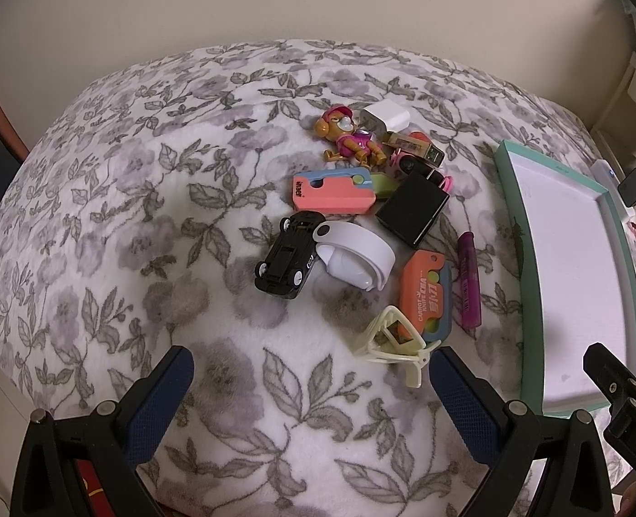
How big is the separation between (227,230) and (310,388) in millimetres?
149

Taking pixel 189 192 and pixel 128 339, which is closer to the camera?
pixel 128 339

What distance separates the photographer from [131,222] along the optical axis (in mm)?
244

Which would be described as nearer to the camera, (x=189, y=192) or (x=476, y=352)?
(x=476, y=352)

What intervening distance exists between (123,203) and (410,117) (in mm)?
356

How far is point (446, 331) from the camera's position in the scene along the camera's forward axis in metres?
0.18

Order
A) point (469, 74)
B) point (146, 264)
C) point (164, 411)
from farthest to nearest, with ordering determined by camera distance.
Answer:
point (469, 74) > point (146, 264) > point (164, 411)

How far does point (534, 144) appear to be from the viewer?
11.81 inches

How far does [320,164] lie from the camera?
26.8cm

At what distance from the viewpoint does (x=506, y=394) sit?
0.558ft

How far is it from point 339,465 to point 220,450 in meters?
0.09

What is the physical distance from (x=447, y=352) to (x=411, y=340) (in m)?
0.07

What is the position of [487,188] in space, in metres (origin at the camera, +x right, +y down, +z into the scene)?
(0.184, -0.078, 0.258)

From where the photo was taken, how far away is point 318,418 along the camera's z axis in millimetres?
171

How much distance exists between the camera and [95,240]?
9.32 inches

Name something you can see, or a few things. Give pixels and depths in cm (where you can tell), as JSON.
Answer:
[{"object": "purple stick", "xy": [468, 281], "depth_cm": 20.0}, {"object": "orange cutter", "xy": [425, 295], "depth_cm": 18.8}, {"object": "pink cutter", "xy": [334, 193], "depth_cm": 22.8}, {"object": "blanket", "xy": [129, 211], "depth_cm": 25.0}, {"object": "black charger block", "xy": [412, 214], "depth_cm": 20.5}, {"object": "white ring-shaped case", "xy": [354, 259]}]

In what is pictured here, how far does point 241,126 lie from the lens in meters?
0.30

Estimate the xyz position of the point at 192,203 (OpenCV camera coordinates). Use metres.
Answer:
(-0.122, -0.055, 0.251)
